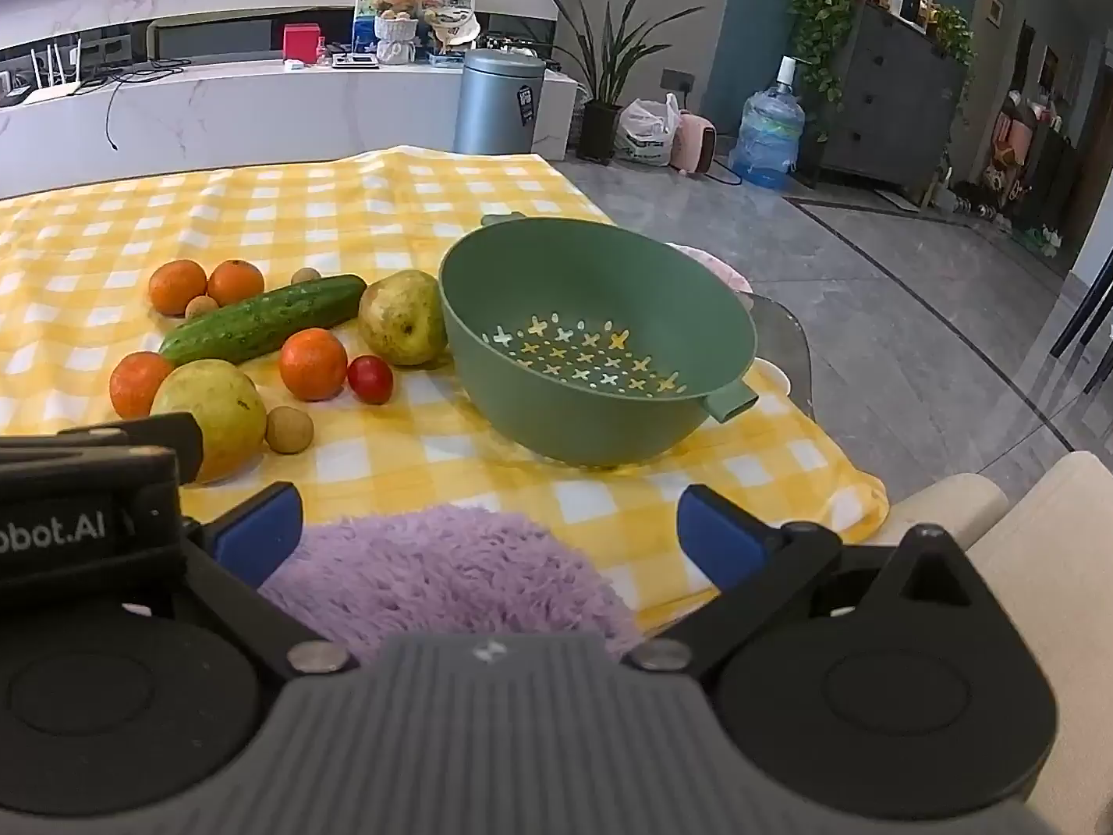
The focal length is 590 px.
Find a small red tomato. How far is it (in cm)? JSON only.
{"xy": [372, 381], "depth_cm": 34.7}
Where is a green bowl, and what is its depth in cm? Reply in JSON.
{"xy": [593, 342], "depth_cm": 43.3}
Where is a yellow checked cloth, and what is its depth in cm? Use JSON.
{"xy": [16, 304], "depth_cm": 37.1}
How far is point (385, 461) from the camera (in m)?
0.31
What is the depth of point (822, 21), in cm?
198.1
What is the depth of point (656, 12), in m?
2.00
